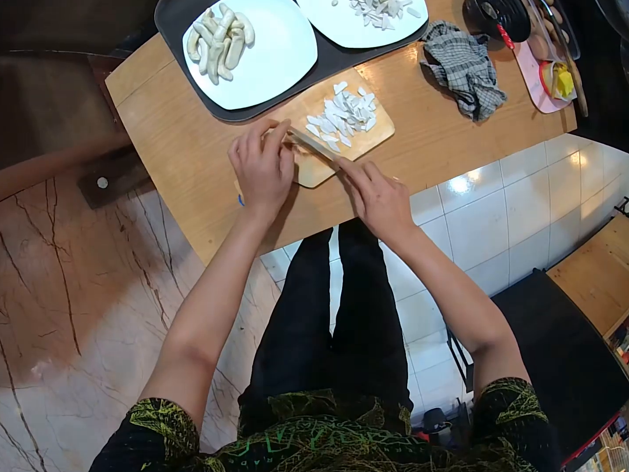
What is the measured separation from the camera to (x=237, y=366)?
2.512 feet

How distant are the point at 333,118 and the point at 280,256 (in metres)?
0.933

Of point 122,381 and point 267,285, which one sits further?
point 267,285

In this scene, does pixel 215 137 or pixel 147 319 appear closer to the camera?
pixel 215 137

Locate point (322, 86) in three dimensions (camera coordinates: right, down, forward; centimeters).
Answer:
(1.7, -25.2, 40.7)

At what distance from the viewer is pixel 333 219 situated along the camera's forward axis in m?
0.537

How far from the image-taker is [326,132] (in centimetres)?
44.5

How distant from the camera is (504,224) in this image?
3.872 ft

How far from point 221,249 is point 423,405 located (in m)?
2.243

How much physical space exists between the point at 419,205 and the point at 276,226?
33.61 inches

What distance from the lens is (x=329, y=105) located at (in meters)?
0.422

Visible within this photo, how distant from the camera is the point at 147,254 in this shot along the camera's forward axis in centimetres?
59.7

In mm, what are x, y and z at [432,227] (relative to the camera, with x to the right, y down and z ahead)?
(573, -42, 1218)

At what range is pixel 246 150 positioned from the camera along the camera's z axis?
37.6cm

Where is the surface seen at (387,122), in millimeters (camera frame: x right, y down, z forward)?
(131, -199, 435)

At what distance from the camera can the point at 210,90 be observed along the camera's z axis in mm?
536

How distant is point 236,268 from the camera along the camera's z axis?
1.293ft

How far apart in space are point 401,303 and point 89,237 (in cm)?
145.1

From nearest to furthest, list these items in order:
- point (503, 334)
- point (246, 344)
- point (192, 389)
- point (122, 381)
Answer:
point (192, 389), point (503, 334), point (122, 381), point (246, 344)

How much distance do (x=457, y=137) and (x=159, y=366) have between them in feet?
2.057

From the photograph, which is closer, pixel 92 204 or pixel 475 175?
pixel 92 204

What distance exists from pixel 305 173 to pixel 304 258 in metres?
0.442

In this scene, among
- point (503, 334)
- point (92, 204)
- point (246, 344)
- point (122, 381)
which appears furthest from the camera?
point (246, 344)
